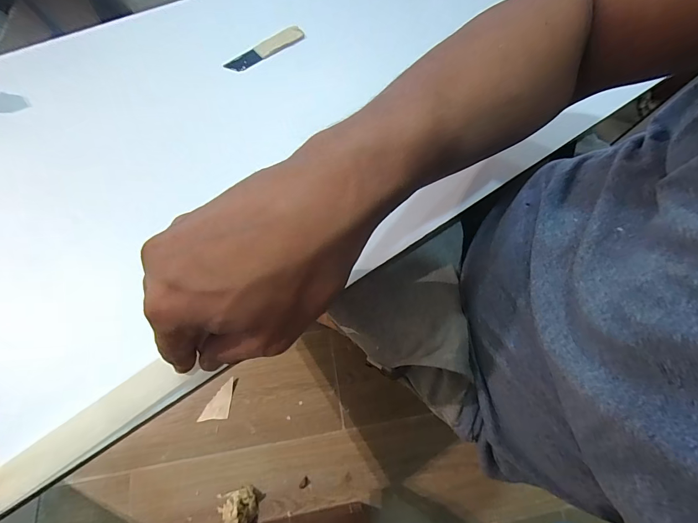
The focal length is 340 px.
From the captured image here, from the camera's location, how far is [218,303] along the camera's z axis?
0.14 metres

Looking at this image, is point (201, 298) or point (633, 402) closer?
point (201, 298)

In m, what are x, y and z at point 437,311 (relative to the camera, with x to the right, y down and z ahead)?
(0.087, 0.049, 0.338)

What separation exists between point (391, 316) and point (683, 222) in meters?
0.22

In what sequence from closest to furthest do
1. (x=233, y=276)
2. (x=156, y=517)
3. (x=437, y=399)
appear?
(x=233, y=276) → (x=437, y=399) → (x=156, y=517)

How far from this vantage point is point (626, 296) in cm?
20.4

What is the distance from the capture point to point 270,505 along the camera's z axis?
2.110 ft

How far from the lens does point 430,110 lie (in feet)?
0.54

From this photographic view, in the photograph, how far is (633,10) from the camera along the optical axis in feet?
0.65

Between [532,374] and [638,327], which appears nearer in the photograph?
[638,327]

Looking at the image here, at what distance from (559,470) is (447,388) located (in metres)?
0.11

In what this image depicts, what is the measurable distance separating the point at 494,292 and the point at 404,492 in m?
0.54

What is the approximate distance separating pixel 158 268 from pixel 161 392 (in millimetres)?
122

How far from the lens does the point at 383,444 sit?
69.4 centimetres

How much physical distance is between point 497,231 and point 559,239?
60 mm

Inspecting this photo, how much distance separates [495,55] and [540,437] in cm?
29.9

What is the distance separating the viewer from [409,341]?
0.34 m

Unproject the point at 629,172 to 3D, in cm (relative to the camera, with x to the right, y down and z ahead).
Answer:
(21.7, -7.0, 26.8)

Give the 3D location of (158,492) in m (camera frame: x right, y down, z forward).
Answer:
(-0.351, 0.423, 0.626)

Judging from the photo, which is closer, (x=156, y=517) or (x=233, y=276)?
(x=233, y=276)

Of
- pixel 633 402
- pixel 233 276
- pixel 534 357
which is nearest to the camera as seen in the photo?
pixel 233 276

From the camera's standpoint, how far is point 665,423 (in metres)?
0.16

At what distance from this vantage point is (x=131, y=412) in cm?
22.1
